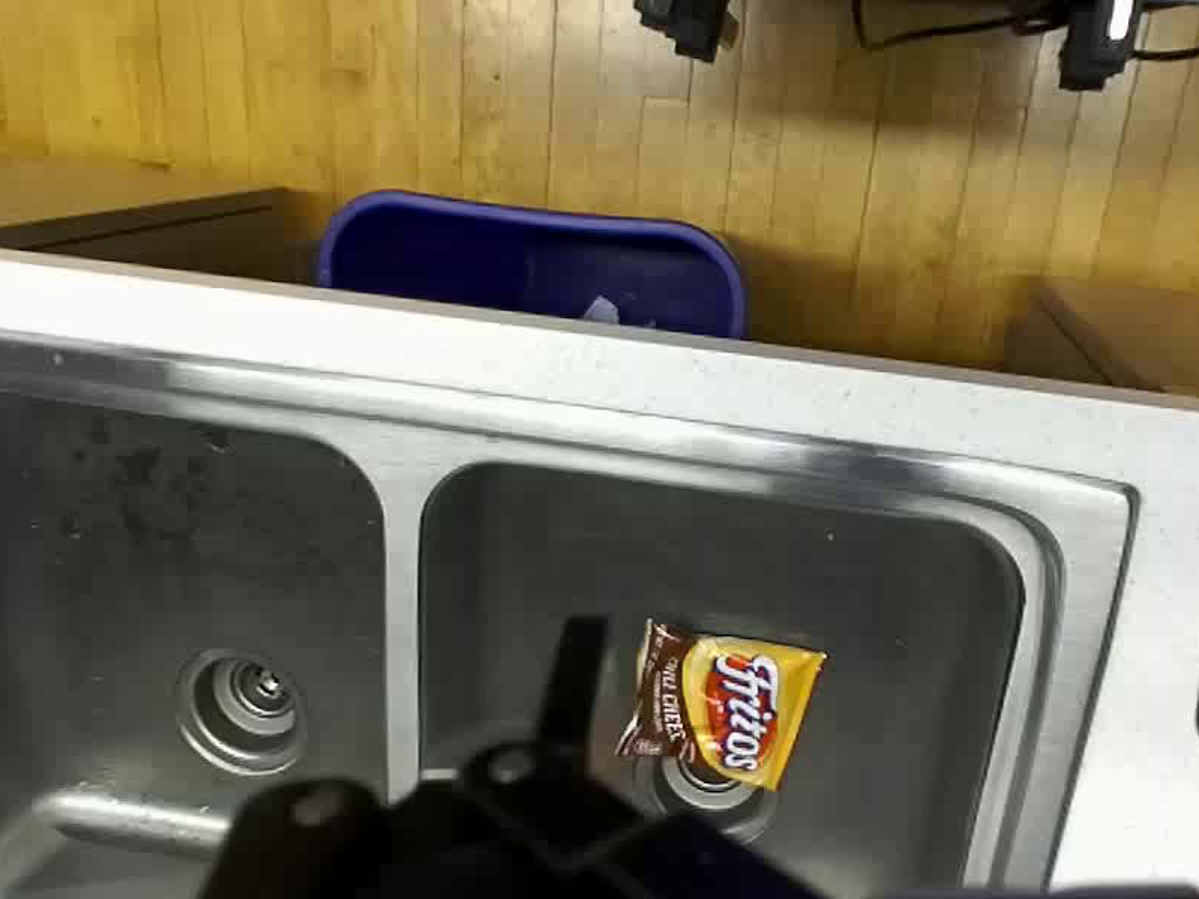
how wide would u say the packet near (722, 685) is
~12.4cm
